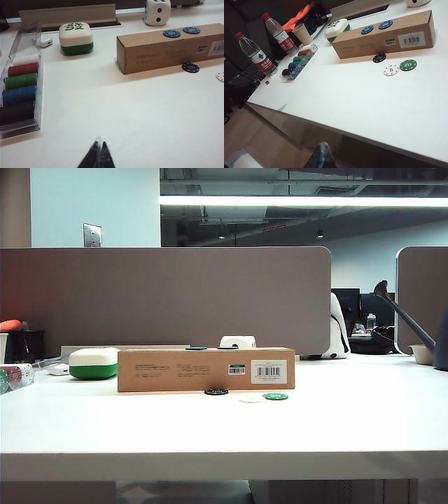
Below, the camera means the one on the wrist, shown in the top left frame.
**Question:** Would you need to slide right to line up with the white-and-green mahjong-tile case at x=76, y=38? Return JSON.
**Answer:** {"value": false}

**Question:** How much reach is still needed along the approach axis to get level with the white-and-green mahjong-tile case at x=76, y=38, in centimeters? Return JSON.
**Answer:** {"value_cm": 34.8}

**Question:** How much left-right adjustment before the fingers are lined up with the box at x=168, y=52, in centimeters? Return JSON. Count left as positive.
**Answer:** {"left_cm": -12.7}

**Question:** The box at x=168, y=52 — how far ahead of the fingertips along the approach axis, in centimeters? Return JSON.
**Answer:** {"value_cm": 28.8}

